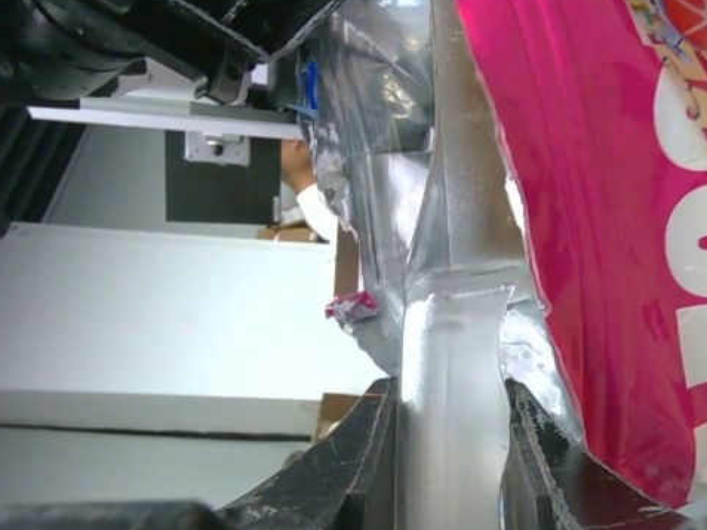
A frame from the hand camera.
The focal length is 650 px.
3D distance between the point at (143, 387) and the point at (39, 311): 0.6 m.
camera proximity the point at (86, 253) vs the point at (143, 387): The point at (143, 387).
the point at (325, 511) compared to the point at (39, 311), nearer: The point at (325, 511).
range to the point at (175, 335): 3.0 m.
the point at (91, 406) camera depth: 2.9 m.
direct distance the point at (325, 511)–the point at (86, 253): 3.4 m.
